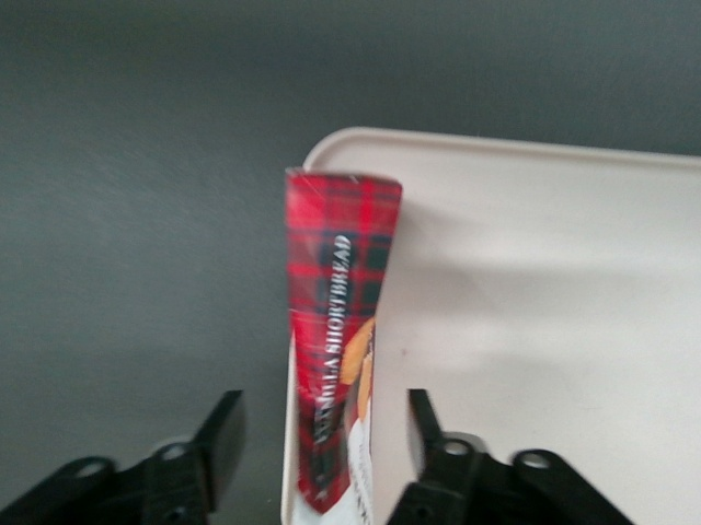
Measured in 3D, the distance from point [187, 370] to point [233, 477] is 0.075 m.
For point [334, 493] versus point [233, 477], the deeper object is point [233, 477].
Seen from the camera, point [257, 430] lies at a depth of 0.266 m.
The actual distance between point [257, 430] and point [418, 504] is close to 0.203 m.
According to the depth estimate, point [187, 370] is 0.260 m from the camera.
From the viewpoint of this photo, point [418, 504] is 0.084 m away.
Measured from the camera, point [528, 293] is 0.268 m away.
